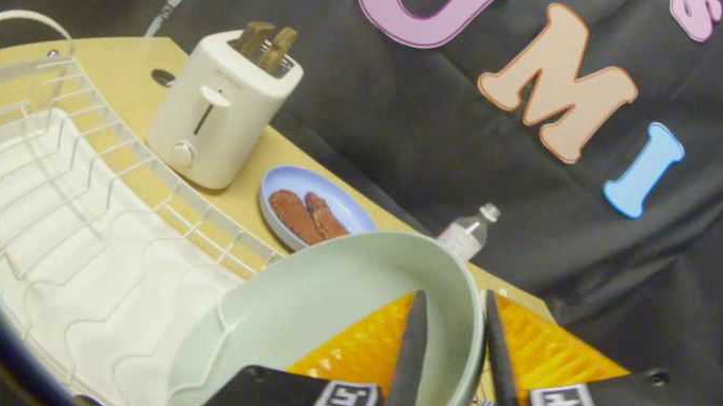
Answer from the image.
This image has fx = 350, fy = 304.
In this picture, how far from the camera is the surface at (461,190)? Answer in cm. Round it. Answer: 79 cm
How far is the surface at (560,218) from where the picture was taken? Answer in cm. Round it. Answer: 78 cm
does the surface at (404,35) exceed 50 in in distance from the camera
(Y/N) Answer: N
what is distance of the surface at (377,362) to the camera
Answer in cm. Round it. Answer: 9 cm
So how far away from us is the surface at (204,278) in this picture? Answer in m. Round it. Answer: 0.31 m
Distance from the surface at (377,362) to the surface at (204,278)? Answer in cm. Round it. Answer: 27 cm
